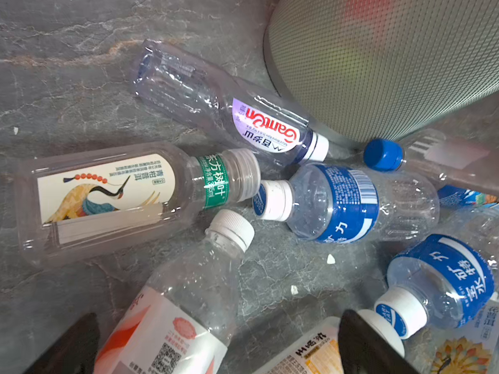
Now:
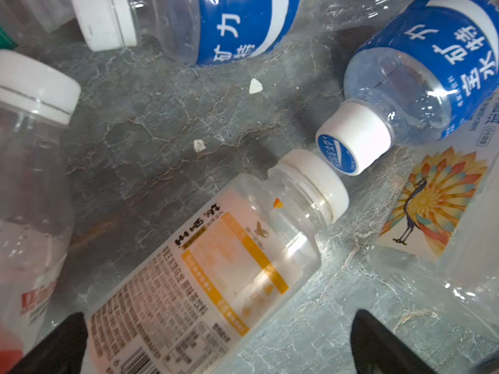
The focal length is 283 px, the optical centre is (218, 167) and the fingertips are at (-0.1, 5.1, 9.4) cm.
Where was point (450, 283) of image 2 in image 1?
out of view
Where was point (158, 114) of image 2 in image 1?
[272, 261]
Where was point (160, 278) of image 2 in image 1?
out of view
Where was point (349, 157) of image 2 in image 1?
[401, 324]
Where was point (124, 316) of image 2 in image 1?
out of view
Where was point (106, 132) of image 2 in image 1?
[240, 264]
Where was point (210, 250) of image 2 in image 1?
[325, 363]
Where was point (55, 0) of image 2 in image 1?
[253, 189]
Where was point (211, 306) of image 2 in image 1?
out of view
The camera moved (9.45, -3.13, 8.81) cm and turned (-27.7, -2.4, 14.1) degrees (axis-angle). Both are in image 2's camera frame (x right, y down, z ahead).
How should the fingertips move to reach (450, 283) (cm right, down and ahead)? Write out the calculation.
Same point in image 1: out of view, so can't triangulate
Estimated depth ≈ 12.6 cm
Right of the camera ≈ 10.4 cm
Down from the camera ≈ 4.9 cm
From the fingertips = (right, down, depth) − fingertips = (10.4, 4.9, 12.6) − (-0.1, 5.1, 9.4) = (10.5, -0.2, 3.2) cm
Is that point where the fingertips would close? no
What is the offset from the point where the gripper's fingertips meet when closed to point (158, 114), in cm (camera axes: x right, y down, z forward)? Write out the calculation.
Same point in image 1: (272, 261)
Lens distortion: small
Without the rotation = (272, 261) rotated by (27.7, 2.4, -14.1) degrees = (287, 105)
Shift in x = 287 − 158 = 129 px
Pixels from centre = 287 − 218 = 69 px
Depth = (focal length × move right − pixels from centre × move ahead) / shift = (283 × 9.45 − 69 × 8.81) / 129 = (2674.35 − 607.89) / 129 = 2066.46 / 129 = 16.0 cm
Right of the camera ≈ -3.4 cm
Down from the camera ≈ -2.8 cm
From the fingertips = (right, down, depth) − fingertips = (-3.4, -2.8, 16.0) − (-0.1, 5.1, 9.4) = (-3.3, -7.9, 6.6) cm
Is that point where the fingertips would close? no
